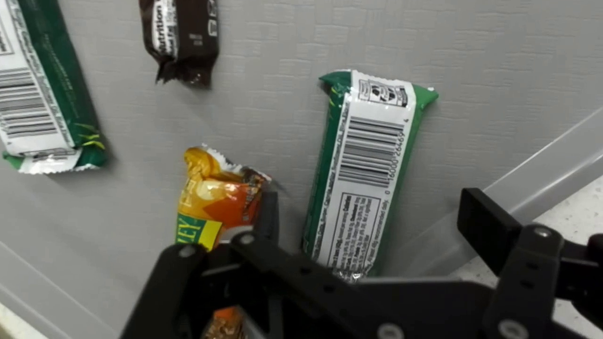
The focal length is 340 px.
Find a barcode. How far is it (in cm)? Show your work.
Pixel: (371, 144)
Endpoints: (366, 184), (377, 120)
Apparent span = sqrt((377 - 366)^2 + (184 - 120)^2) = 65 px
True span: about 3.1 cm
Depth = focal length * true span / apparent span = 340 * 3.1 / 65 = 16.2 cm
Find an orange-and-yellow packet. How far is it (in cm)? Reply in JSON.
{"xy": [220, 197], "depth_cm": 16.9}
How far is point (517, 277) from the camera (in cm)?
8.6
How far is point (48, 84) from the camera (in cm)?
15.8
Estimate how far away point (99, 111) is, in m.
0.185
